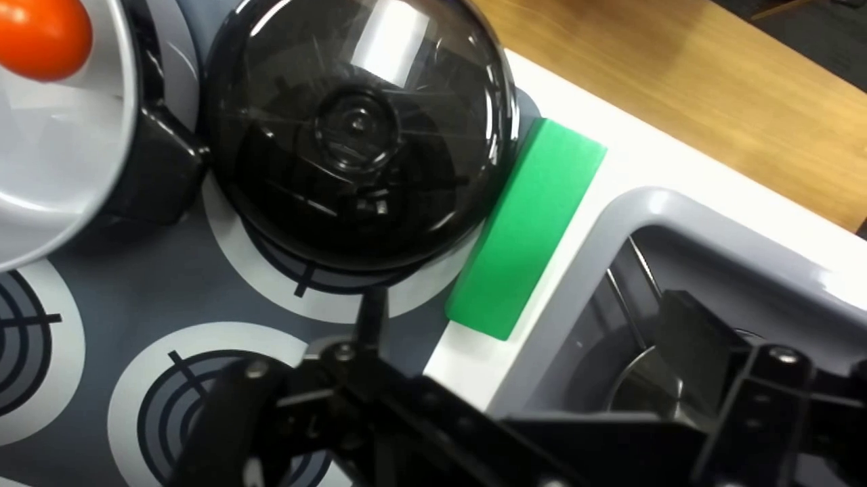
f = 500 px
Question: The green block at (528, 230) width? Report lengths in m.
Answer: About 0.030 m across.

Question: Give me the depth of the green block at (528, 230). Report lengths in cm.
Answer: I'd say 19.9 cm.

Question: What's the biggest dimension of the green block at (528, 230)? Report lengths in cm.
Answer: 8.9 cm.

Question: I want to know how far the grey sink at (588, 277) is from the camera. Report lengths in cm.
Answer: Looks like 22.0 cm.

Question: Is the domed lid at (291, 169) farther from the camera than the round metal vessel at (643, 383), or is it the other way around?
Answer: The farther one is the round metal vessel.

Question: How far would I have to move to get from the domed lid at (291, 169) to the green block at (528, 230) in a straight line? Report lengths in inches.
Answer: Somewhere around 3.8 in.

